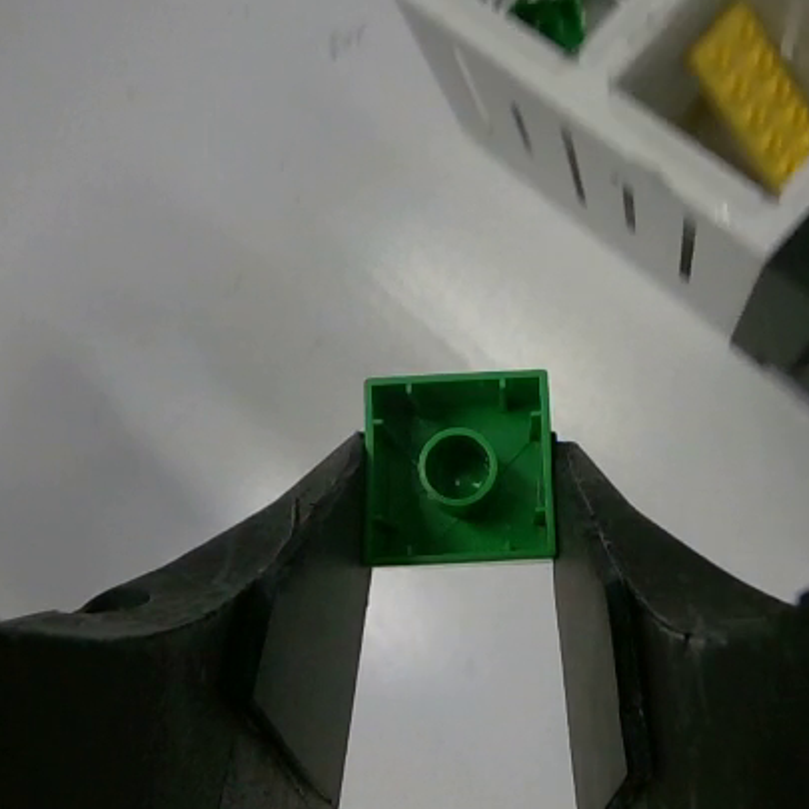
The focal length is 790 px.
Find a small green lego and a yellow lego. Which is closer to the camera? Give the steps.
Small green lego: pixel (558, 14), depth ≈ 37.3 cm
Yellow lego: pixel (736, 62), depth ≈ 32.4 cm
Comparison: 32.4 < 37.3
Closer to the camera: yellow lego
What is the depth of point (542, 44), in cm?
30.0
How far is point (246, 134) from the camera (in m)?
0.473
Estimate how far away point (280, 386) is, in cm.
43.4
